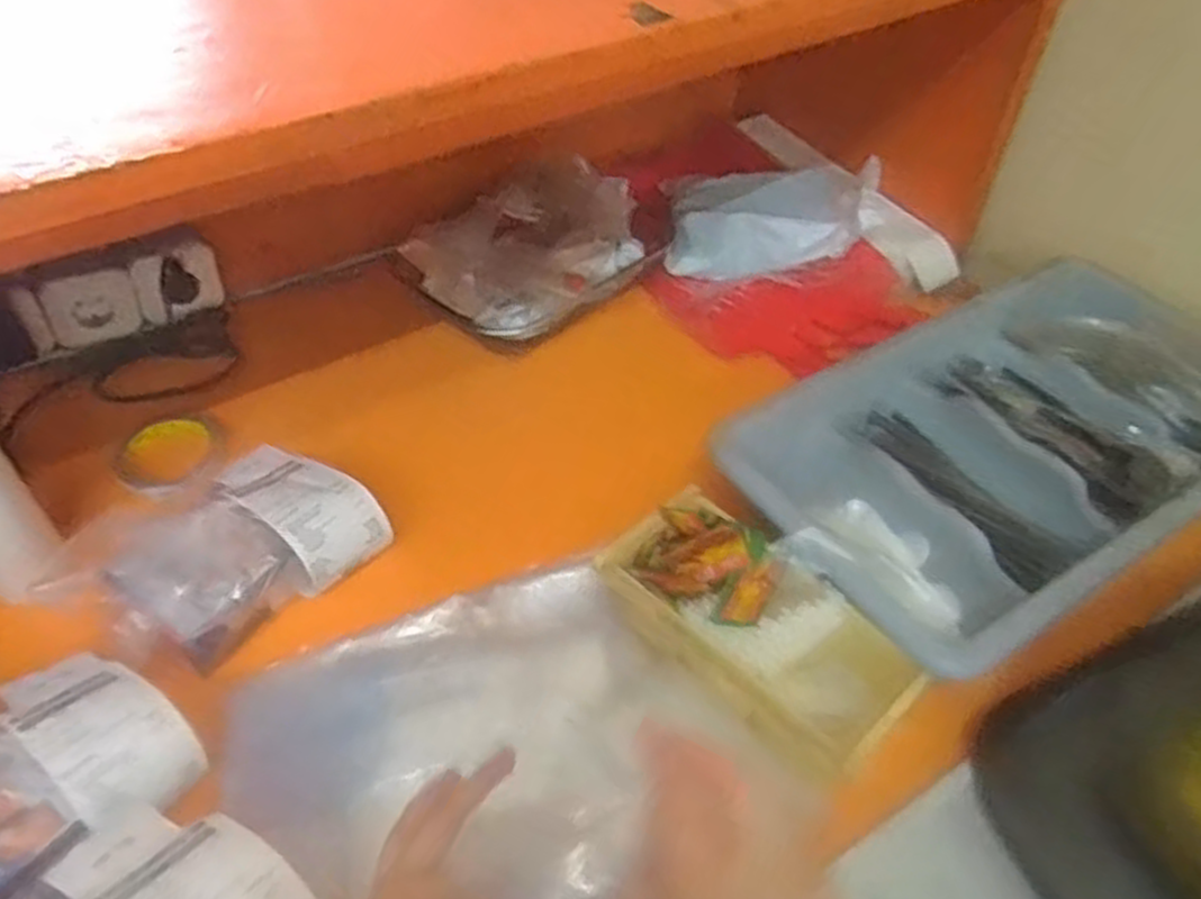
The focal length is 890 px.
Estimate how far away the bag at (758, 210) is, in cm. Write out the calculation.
Endpoints: (672, 215), (877, 188)
Real span ~ 23.1 cm
Apparent span = sqrt((877 - 672)**2 + (215 - 188)**2) = 207 px
Depth = focal length * real span / apparent span = 890 * 23.1 / 207 = 99.3 cm
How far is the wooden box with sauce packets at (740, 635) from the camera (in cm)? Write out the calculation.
Endpoints: (635, 526), (883, 736)
Real span ~ 23.7 cm
Apparent span = sqrt((883 - 635)**2 + (736 - 526)**2) = 325 px
Depth = focal length * real span / apparent span = 890 * 23.7 / 325 = 64.9 cm
